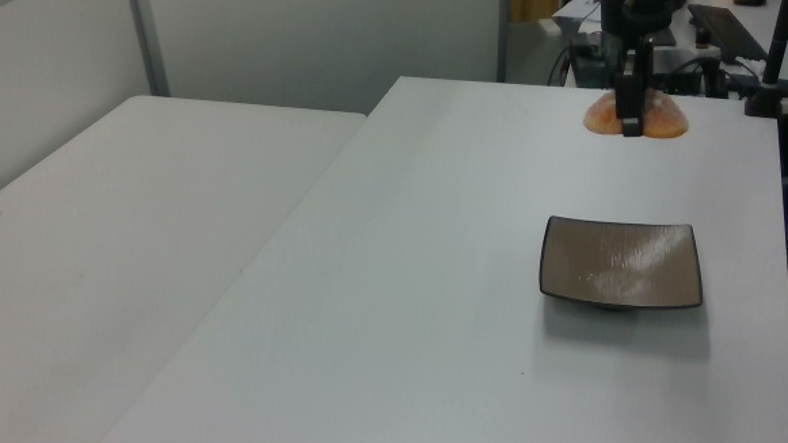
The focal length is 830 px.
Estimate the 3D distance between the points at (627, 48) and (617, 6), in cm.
4.7
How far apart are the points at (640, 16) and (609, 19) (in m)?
0.034
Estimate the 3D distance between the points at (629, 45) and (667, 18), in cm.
4.8
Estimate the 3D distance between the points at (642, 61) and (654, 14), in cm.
5.3
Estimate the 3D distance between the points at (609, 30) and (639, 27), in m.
0.033
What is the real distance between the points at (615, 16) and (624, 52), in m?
0.039
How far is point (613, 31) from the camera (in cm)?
91.1
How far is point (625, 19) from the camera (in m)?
0.895
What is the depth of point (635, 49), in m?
0.907
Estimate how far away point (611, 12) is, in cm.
90.3
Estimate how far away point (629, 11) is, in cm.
88.9
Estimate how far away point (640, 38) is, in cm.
90.5
